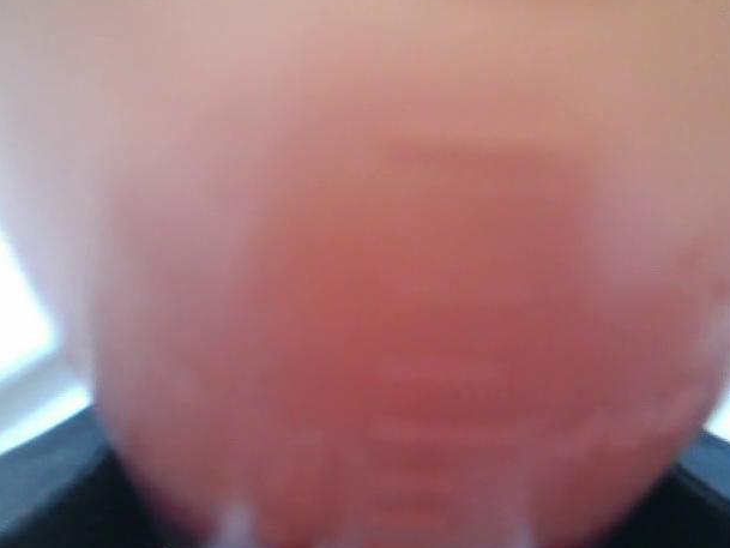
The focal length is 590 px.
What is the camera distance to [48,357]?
169 mm

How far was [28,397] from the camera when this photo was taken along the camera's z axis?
16.3cm

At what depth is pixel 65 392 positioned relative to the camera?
0.536 feet

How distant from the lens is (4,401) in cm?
16.2

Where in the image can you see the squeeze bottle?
(387, 324)
